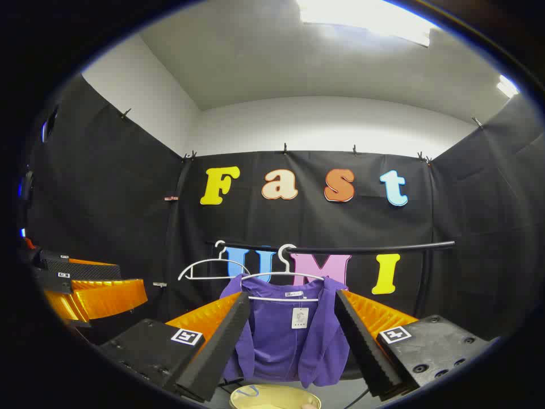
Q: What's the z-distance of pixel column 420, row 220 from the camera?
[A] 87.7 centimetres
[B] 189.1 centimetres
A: A
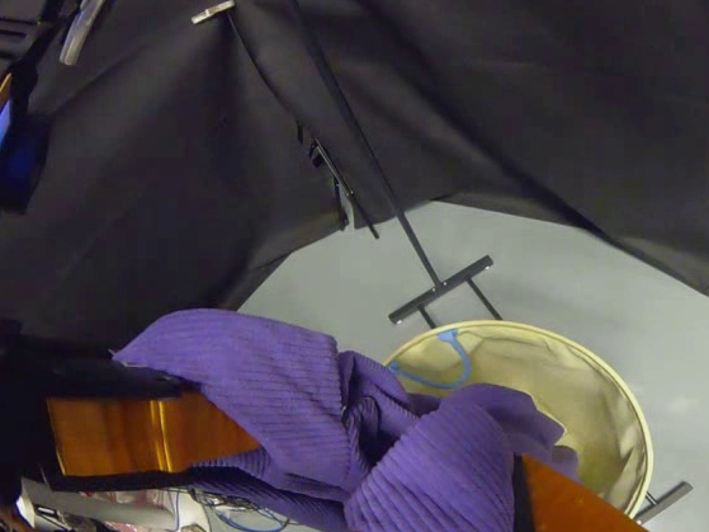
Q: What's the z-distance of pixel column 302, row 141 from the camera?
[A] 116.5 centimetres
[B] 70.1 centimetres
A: A
